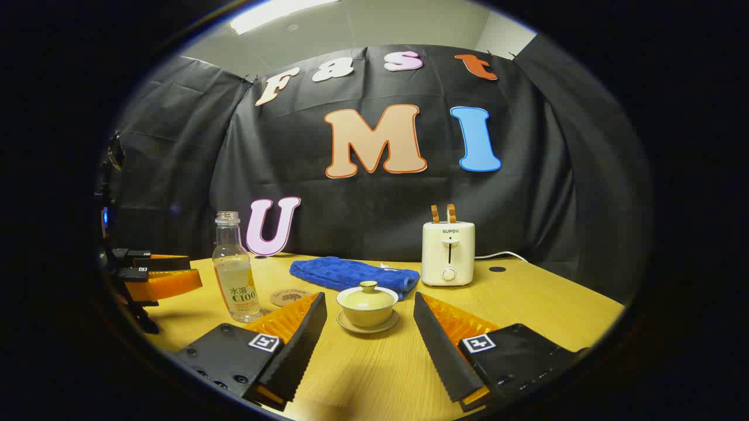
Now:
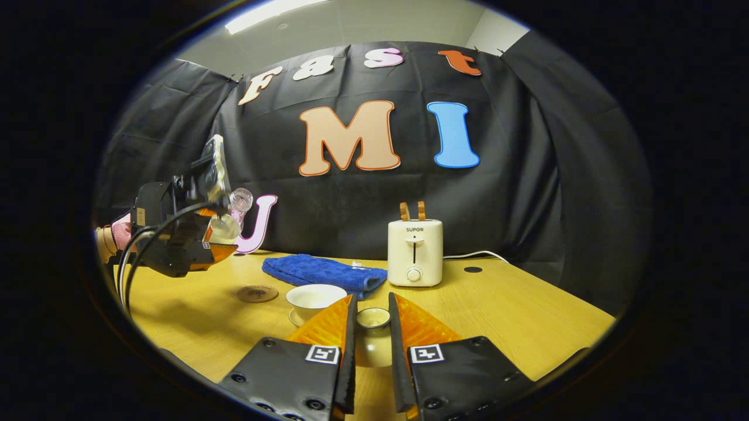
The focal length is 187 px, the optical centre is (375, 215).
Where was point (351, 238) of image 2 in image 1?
[376, 241]
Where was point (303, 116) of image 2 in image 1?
[328, 117]
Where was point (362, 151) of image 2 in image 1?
[389, 154]
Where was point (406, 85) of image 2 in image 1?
[428, 89]
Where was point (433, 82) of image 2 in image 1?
[454, 86]
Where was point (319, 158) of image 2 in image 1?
[346, 161]
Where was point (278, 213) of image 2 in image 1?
[302, 215]
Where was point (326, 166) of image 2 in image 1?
[354, 169]
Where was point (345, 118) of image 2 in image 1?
[371, 121]
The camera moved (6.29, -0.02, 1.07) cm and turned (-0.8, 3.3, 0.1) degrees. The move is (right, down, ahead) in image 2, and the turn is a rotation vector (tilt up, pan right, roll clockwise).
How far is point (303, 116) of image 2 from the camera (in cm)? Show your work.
Match in image 1: (328, 117)
Lens distortion: too large to triangulate
Depth ~ 67.3 cm
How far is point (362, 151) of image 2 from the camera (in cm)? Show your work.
Match in image 1: (389, 154)
Lens distortion: too large to triangulate
Depth ~ 66.2 cm
